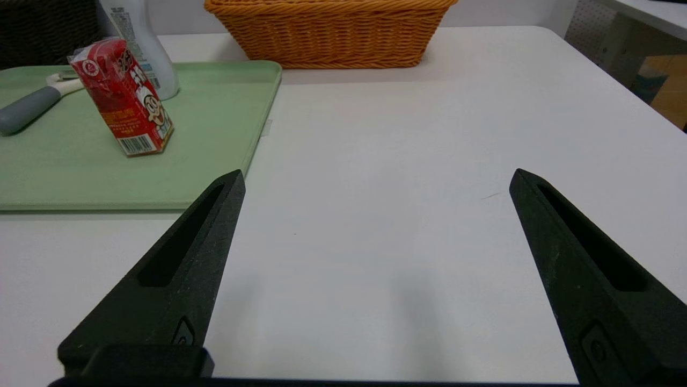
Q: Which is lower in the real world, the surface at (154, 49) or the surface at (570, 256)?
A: The surface at (154, 49)
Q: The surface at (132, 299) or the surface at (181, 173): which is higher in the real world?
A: The surface at (132, 299)
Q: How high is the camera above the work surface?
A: 18.6 cm
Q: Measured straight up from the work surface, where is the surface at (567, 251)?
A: 11.8 cm
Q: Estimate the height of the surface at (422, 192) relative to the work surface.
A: 0.0 cm
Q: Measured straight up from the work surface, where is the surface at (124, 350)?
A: 13.1 cm
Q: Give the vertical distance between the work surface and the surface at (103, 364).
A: 13.1 cm
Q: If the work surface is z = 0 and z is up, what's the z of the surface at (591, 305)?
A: 11.7 cm
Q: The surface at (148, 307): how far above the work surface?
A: 12.7 cm
